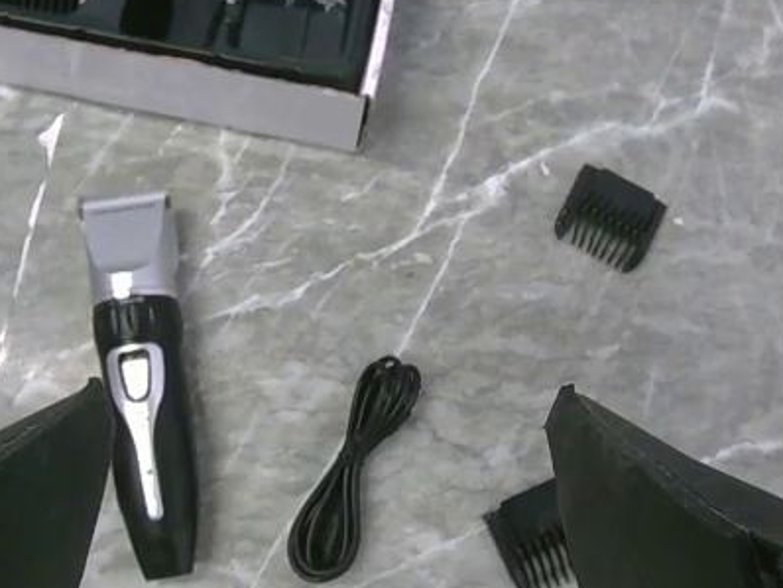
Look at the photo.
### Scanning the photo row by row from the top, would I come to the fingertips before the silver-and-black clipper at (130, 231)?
No

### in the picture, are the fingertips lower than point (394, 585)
No

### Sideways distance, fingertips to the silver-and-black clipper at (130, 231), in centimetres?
Left 10.0 centimeters

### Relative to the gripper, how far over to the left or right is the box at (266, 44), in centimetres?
Left 3.8 centimeters

